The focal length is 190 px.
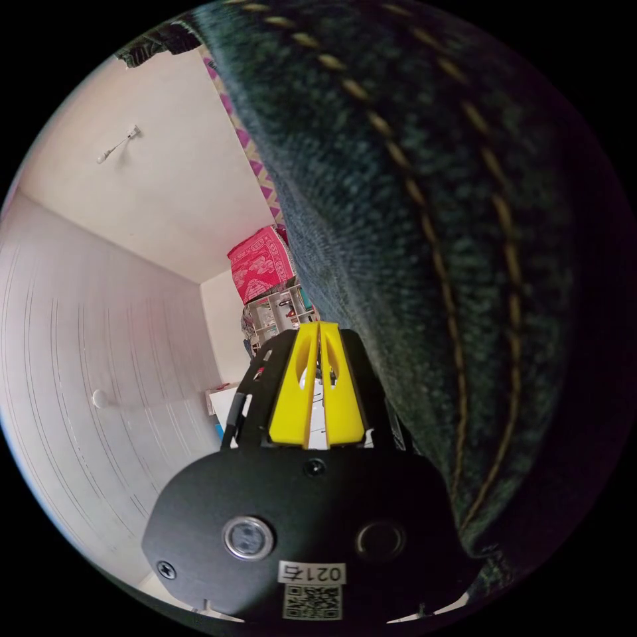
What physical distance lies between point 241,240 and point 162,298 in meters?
2.489

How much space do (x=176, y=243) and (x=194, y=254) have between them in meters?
0.658

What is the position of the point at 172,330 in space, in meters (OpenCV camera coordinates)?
(-3.688, 0.136, 3.848)

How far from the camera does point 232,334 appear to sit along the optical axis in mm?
5131

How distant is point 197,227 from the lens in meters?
3.152

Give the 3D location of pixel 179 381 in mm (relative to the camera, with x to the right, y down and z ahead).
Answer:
(-3353, 1345, 3639)

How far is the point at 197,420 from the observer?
371.9 centimetres

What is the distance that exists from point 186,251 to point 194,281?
1656mm

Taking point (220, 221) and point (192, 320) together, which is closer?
point (220, 221)

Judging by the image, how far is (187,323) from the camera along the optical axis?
444.6 cm

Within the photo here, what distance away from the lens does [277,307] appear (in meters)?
4.840

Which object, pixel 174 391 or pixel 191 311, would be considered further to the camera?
pixel 191 311

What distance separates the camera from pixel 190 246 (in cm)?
359.4

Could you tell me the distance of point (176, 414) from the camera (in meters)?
3.213

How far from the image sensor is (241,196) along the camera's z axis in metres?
2.901

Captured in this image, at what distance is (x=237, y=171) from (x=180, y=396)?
4.751 m

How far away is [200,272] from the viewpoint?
4.796 meters

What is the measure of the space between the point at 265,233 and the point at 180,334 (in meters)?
3.365

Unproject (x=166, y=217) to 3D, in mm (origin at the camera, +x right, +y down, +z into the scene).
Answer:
(-2909, -2023, 2488)

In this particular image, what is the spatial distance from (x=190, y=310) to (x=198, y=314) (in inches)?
12.64
